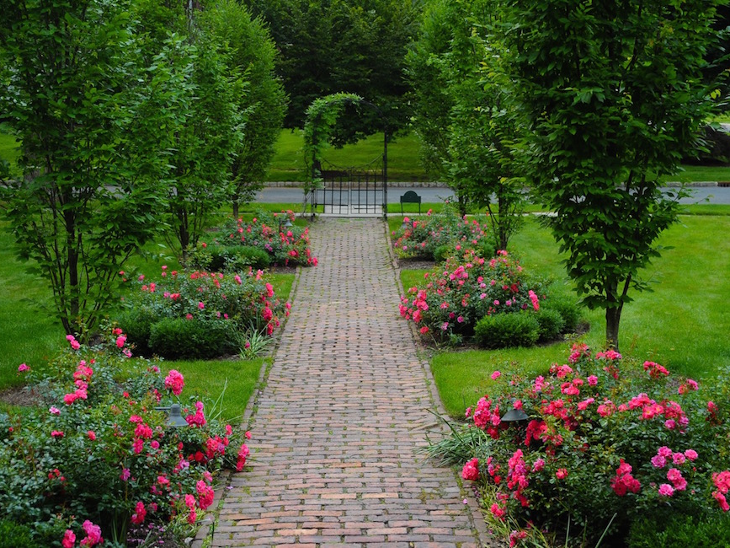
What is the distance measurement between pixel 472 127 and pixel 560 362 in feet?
20.5

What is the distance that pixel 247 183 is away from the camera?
21.9 m

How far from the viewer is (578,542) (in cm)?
547

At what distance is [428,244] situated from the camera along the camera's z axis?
16951 millimetres

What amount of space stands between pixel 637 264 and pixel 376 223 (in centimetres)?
1446

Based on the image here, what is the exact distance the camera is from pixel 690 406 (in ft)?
18.9

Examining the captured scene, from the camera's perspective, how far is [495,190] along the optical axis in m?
14.3

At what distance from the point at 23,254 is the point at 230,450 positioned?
323 centimetres

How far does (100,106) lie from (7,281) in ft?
25.5

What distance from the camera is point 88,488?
531 cm

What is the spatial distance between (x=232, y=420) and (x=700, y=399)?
437cm

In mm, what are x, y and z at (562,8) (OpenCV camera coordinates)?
(1796, -2404, 7118)

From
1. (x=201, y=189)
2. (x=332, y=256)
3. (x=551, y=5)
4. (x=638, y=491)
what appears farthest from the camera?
(x=332, y=256)

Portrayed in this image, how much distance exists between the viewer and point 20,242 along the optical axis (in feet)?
27.0

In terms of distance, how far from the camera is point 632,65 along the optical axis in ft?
24.7

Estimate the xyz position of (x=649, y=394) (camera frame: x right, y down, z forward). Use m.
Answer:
(2.18, 0.92, 6.00)

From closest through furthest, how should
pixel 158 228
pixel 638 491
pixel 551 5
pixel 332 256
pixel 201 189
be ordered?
1. pixel 638 491
2. pixel 551 5
3. pixel 158 228
4. pixel 201 189
5. pixel 332 256

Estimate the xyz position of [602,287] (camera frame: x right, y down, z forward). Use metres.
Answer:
(2.39, 0.13, 7.89)

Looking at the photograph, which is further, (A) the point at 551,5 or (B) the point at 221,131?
(B) the point at 221,131

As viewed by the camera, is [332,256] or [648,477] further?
[332,256]

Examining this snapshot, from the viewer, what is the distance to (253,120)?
21.3 meters

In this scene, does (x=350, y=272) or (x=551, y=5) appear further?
(x=350, y=272)

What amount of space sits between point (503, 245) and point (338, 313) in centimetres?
390
